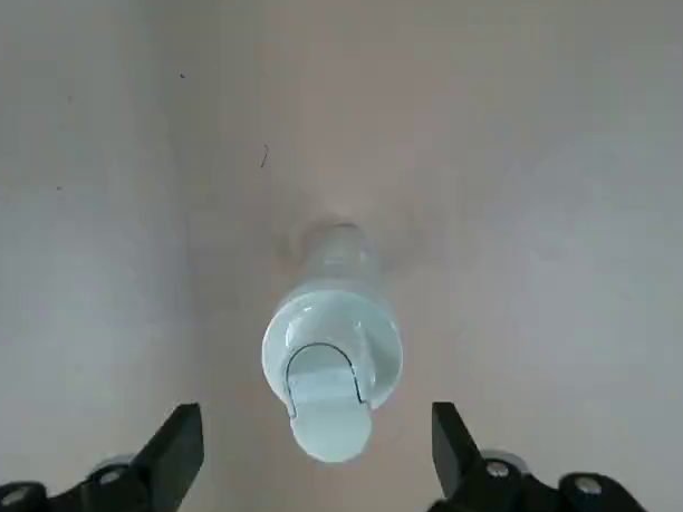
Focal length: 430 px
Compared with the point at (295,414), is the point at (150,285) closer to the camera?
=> nope
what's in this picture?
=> a white bottle-like container with a flip-top lid sits on a plain pale surface, with two black gripper fingers at the bottom edge of the view.
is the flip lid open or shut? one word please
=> shut
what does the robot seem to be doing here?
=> reaching to grasp a white container
